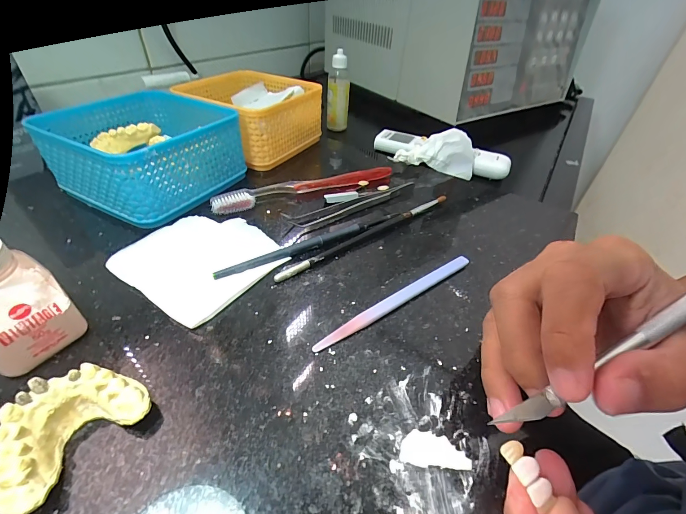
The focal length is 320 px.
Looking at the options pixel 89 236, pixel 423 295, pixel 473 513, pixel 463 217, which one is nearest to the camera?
pixel 473 513

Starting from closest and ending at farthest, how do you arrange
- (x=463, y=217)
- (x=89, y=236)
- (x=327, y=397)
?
(x=327, y=397)
(x=89, y=236)
(x=463, y=217)

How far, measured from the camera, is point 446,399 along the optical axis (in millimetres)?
171

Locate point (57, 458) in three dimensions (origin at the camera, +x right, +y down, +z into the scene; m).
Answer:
(-0.122, 0.086, 0.138)

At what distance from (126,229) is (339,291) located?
7.24 inches

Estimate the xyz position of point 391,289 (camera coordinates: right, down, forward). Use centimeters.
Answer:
(3.5, 2.3, 22.9)

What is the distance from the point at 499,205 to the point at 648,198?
0.950 m

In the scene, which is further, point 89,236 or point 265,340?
point 89,236

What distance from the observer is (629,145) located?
856mm

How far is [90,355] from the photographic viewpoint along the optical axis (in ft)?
0.588

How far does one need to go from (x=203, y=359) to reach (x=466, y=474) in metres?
0.144

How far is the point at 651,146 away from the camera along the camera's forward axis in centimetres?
86.0

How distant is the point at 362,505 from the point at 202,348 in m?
0.115

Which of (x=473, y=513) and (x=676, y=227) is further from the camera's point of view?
(x=676, y=227)

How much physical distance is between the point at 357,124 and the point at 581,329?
0.573m

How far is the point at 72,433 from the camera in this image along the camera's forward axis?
14.8 centimetres

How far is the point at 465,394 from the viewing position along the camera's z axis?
6.85 inches

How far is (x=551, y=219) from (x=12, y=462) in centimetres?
39.4

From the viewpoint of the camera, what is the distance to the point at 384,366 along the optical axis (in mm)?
184

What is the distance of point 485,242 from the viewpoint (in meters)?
0.278

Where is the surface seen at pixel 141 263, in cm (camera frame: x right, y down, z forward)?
(-17.1, 0.6, 27.4)

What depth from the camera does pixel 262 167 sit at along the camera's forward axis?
0.349 m

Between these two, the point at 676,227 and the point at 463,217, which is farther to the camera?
the point at 676,227
